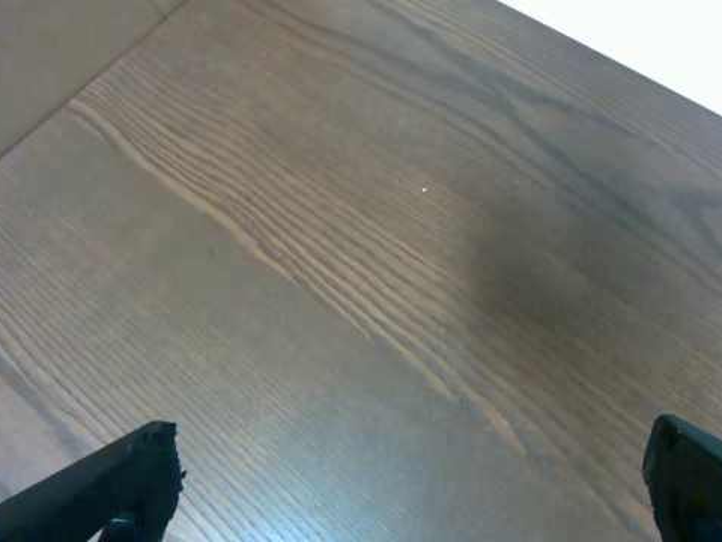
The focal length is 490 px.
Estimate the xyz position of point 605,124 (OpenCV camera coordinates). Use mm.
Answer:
(225, -135, 430)

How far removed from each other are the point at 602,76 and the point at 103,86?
0.48 m

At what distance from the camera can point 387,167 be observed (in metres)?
0.43

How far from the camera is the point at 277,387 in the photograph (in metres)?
0.37

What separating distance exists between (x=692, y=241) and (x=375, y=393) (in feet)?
0.95

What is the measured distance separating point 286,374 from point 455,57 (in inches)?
13.25

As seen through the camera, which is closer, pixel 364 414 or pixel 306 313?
pixel 364 414

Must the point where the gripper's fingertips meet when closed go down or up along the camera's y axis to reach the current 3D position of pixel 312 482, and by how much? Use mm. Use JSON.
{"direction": "down", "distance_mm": 116}

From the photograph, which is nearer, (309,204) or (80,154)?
(309,204)

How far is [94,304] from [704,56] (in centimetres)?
54.9

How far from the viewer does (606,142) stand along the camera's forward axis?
0.42 metres

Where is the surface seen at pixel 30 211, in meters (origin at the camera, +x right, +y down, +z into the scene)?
(-0.289, -0.052, 0.451)

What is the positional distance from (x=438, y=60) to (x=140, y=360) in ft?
1.24

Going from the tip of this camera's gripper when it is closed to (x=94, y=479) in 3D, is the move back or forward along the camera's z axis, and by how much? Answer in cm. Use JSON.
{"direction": "back", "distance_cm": 1.9}

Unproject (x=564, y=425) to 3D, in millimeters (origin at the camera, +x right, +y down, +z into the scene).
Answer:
(149, 113, 344)

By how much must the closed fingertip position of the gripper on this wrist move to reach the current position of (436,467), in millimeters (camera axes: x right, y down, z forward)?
(47, 106, 248)

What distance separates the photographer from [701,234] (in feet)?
1.26

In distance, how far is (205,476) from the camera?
0.36 meters

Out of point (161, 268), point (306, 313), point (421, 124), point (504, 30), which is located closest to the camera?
point (306, 313)

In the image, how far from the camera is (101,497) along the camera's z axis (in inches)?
3.02

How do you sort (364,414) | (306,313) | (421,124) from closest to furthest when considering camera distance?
(364,414) → (306,313) → (421,124)

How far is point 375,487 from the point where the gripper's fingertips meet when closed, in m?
0.28

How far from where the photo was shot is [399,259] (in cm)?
40.2

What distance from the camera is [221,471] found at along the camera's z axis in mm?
357

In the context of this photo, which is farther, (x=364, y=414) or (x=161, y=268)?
(x=161, y=268)

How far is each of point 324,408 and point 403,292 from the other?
108mm

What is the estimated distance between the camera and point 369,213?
0.42 m
